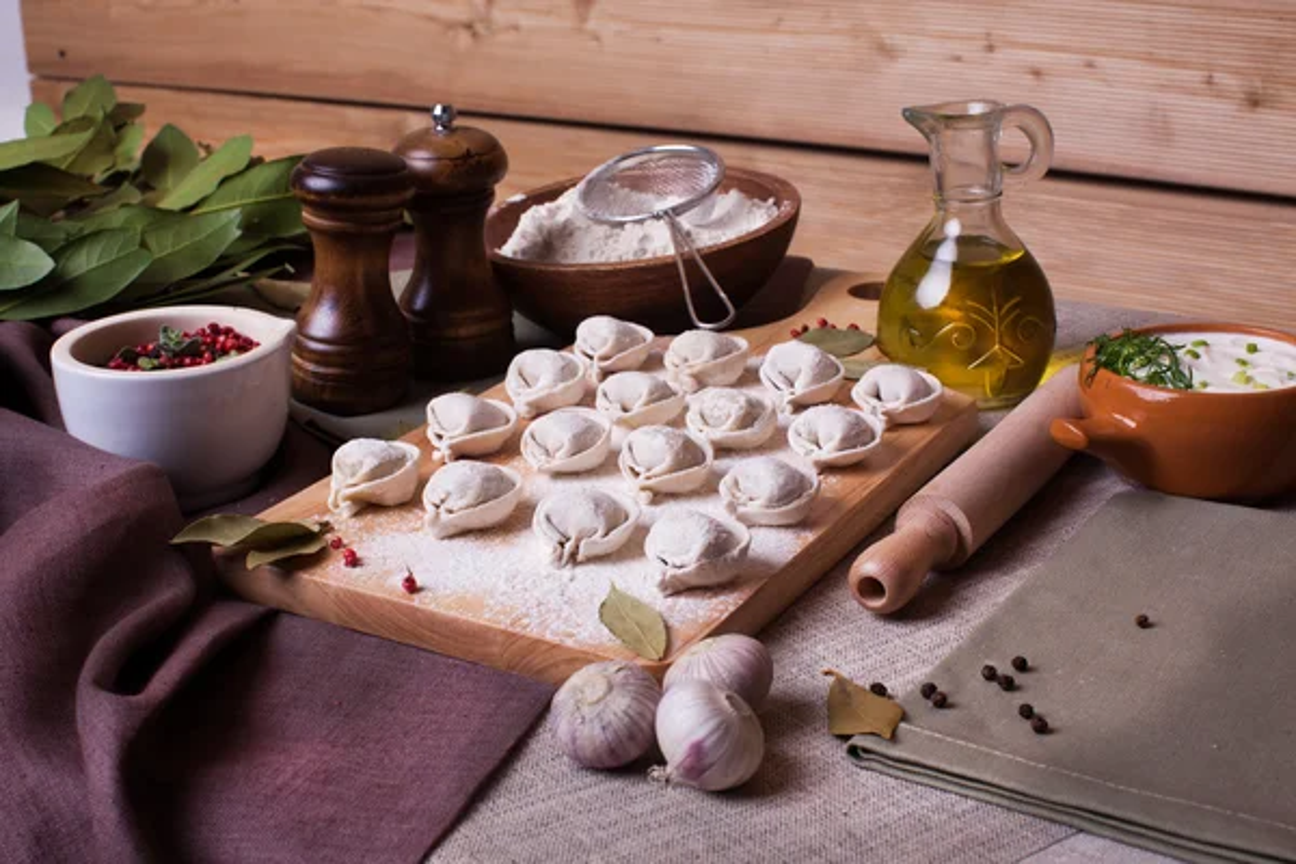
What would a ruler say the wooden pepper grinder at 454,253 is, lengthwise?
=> 0.15m
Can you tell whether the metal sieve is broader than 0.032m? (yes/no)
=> yes
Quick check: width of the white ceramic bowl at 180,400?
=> 0.11m
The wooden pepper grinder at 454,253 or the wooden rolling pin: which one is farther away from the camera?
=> the wooden pepper grinder
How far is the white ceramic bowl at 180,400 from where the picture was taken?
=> 1.12m
